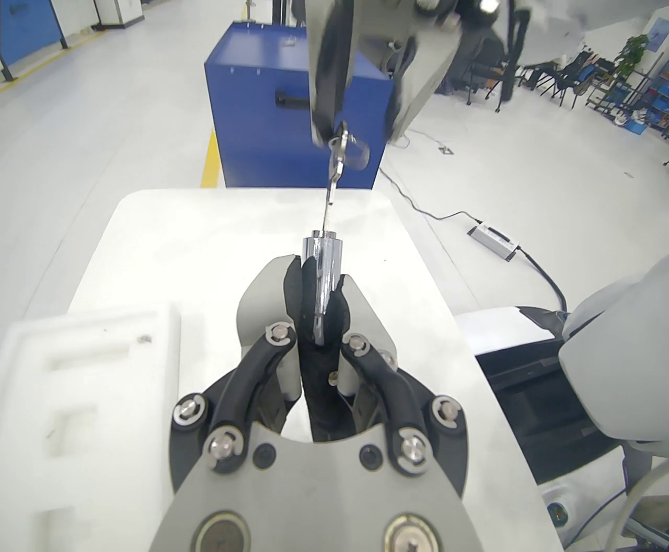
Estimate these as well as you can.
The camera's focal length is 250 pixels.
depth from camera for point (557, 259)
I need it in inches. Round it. Roughly 62 in from the viewpoint.
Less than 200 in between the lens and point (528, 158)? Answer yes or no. Yes
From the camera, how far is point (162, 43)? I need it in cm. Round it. Around 326 cm.
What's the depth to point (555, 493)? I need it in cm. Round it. The depth is 46 cm.
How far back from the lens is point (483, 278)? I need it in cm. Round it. Point (483, 278) sits about 138 cm away.
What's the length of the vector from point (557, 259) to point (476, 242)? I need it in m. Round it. Just about 0.58 m.
